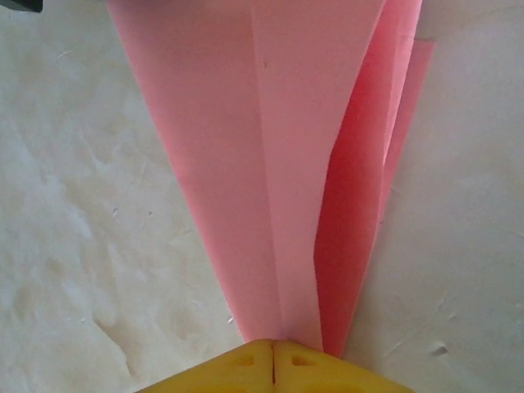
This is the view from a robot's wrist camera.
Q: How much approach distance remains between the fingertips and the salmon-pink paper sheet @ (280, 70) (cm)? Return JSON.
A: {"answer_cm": 3.3}
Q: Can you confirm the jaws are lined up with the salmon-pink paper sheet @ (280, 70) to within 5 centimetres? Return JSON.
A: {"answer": false}
